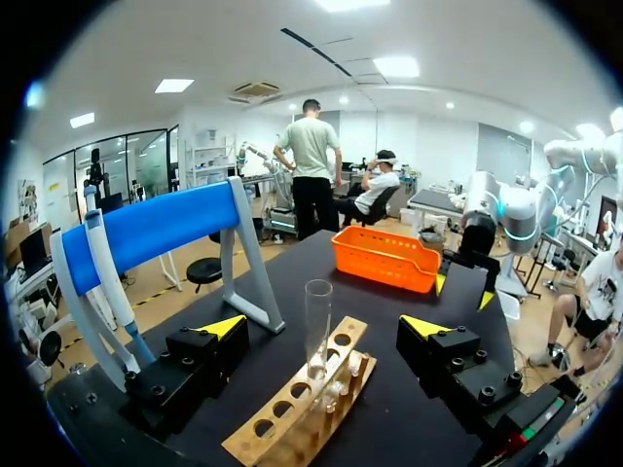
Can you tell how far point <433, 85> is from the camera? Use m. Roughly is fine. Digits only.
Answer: 2.37
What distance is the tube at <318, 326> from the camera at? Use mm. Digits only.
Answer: 154
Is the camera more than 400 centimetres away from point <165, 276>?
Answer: no
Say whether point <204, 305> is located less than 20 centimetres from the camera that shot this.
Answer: no
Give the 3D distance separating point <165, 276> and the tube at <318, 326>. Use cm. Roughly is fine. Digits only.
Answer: 230
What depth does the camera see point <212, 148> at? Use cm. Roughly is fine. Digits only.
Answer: 376
